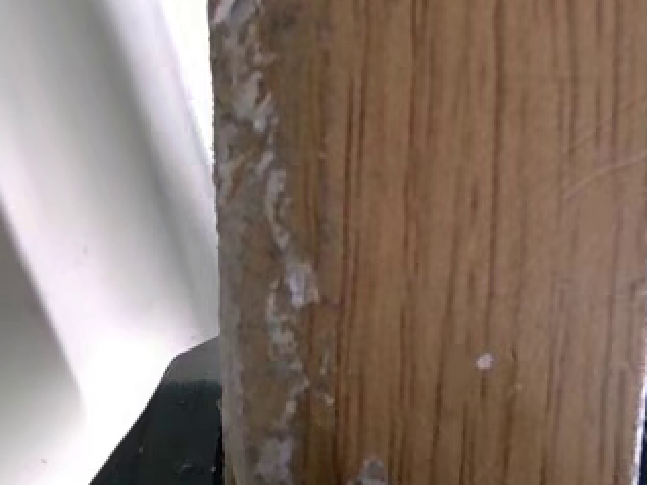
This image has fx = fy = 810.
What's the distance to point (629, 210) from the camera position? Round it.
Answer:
2 inches
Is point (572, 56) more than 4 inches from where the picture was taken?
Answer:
no
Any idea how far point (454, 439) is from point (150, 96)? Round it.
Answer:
8 inches
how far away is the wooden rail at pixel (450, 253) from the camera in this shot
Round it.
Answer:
2 inches
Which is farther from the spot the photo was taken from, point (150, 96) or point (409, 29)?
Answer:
point (150, 96)
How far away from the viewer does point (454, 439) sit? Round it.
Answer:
2 inches
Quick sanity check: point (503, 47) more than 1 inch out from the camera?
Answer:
yes
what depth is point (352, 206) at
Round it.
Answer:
2 inches
